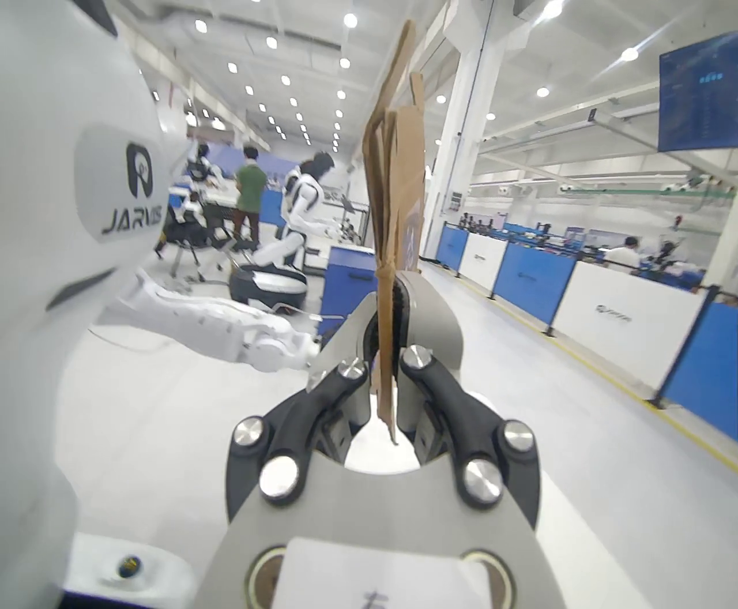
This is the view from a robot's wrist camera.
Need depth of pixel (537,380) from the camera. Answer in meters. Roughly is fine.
2.66 meters
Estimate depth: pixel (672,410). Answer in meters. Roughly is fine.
2.41 meters
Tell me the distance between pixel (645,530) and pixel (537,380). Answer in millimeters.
1456 millimeters
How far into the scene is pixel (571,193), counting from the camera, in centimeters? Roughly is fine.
625 centimeters
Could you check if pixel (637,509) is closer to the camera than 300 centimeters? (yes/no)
yes
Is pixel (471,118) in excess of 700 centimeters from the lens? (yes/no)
no
